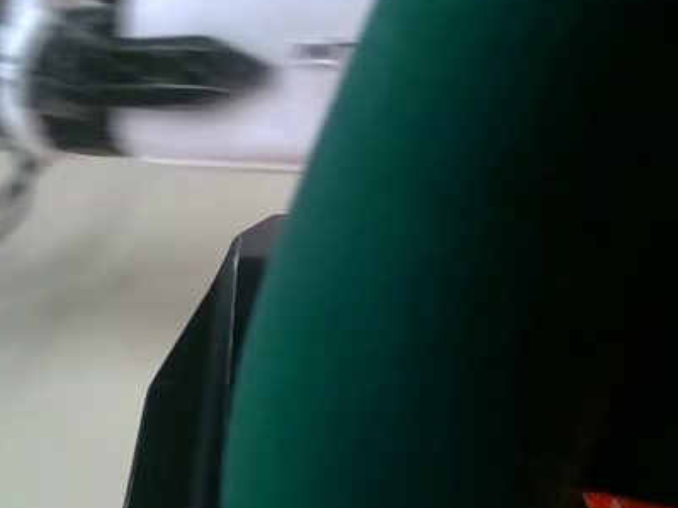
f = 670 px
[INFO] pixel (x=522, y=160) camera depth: 5.7 cm
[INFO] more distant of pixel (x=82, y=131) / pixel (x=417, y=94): pixel (x=82, y=131)
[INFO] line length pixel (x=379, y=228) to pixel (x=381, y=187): 0.4 cm
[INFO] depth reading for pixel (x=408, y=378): 6.0 cm
